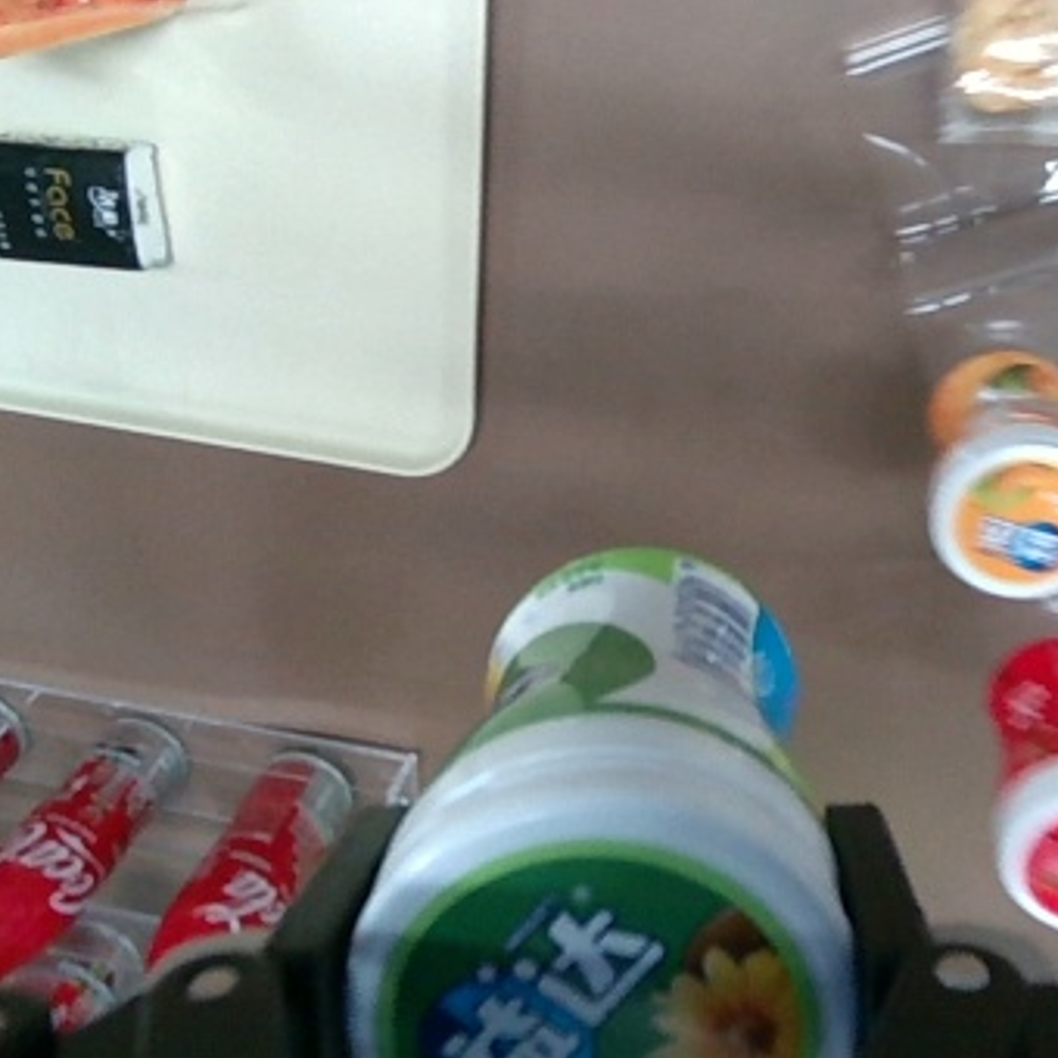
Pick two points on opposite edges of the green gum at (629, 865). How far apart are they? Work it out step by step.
Physical size ≈ 4.8 cm
Endpoints: (381, 865), (835, 865)
Size in the image = 835 - 381 = 454 px
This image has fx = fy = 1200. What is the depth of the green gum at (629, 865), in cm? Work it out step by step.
Depth = focal length · physical size / size in the image = 1200 · 4.8 / 454 = 12.7 cm
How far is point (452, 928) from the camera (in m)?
0.121
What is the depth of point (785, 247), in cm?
51.7
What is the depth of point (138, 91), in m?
0.526
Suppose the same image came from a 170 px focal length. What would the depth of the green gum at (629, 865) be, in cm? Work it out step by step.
Depth = focal length · physical size / size in the image = 170 · 4.8 / 454 = 1.8 cm
